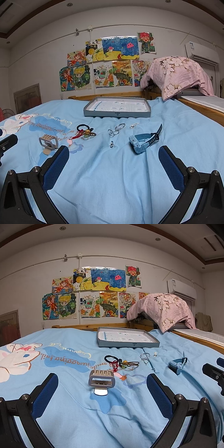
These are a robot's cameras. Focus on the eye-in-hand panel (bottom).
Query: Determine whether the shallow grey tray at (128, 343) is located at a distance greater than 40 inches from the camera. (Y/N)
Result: N
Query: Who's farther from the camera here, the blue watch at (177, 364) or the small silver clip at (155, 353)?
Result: The more distant is the small silver clip.
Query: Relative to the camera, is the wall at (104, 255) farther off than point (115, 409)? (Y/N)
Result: Y
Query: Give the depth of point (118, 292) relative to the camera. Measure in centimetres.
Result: The camera is 144 centimetres from point (118, 292).
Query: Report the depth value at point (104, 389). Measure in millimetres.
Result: Maybe 231 millimetres.
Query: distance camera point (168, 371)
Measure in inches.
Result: Somewhere near 12 inches.
